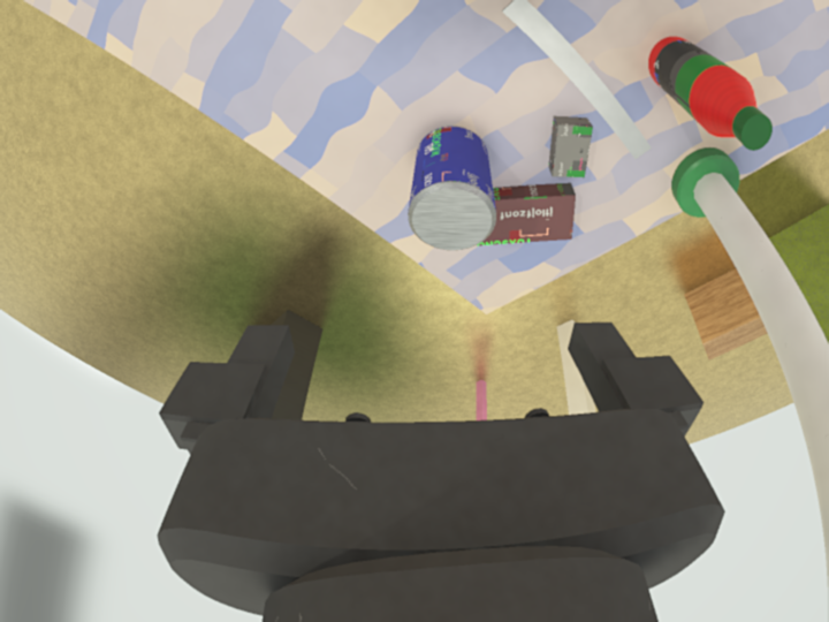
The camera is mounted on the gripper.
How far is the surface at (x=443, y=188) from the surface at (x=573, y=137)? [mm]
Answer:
152
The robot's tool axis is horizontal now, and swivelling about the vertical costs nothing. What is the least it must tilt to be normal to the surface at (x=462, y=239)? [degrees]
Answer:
90
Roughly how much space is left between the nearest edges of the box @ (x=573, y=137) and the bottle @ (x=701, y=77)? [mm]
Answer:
81
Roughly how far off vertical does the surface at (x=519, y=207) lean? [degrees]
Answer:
90
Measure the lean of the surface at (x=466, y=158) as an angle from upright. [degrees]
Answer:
0
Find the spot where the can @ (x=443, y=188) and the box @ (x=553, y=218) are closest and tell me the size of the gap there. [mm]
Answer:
10
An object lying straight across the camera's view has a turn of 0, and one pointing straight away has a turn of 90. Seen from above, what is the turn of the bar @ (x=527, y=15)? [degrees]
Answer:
39
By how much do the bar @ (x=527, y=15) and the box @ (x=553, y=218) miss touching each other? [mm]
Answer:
75
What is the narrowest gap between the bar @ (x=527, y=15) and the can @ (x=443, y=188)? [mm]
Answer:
106
